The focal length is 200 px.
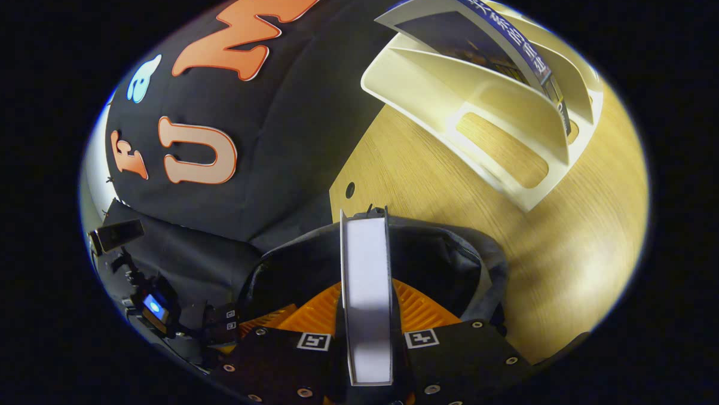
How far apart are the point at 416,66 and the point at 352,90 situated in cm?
29.8

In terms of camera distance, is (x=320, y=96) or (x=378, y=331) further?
(x=320, y=96)

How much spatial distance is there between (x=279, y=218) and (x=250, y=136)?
0.490m

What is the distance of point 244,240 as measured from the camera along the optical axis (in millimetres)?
916

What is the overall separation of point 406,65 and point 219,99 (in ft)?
1.565

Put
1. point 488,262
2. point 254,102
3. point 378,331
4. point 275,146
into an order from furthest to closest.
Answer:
1. point 275,146
2. point 254,102
3. point 488,262
4. point 378,331

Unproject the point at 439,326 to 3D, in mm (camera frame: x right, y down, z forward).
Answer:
(39, 69, 69)

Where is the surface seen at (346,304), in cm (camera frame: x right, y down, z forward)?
(-0.9, 7.4, 10.8)

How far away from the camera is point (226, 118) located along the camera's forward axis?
397mm

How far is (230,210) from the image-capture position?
708 millimetres

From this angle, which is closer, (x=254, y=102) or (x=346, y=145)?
(x=254, y=102)

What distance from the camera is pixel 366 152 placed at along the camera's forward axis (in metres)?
0.579

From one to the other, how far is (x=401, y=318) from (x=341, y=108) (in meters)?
0.579

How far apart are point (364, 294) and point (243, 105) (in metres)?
0.564

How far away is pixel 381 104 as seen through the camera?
20.97 inches

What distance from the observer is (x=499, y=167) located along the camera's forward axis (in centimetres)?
22.2

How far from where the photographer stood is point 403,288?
0.120 m

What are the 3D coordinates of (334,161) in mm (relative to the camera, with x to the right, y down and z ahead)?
(-90, -171, 684)

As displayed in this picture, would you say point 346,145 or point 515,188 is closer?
point 515,188

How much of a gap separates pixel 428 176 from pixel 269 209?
0.700 m

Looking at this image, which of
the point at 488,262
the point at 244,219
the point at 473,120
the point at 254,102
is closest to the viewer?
the point at 488,262

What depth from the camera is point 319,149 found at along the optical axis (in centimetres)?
61.8

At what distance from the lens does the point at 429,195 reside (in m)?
0.334
